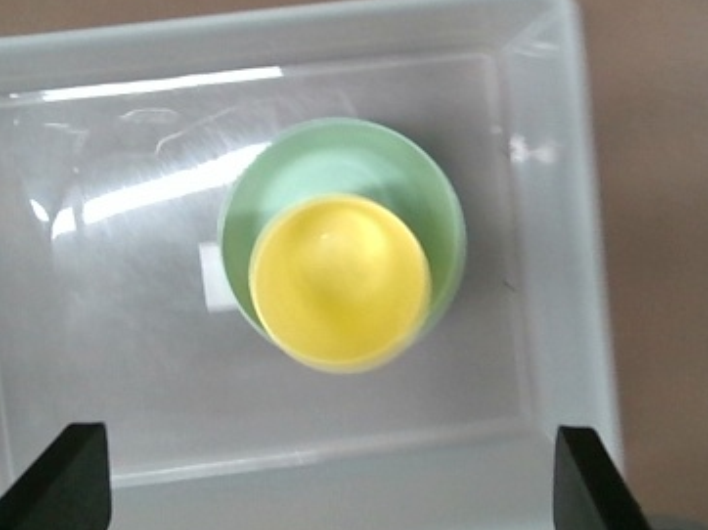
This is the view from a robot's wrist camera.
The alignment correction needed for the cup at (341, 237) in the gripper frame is 7 mm to the left and 25 mm up.
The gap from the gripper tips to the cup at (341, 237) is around 173 mm.
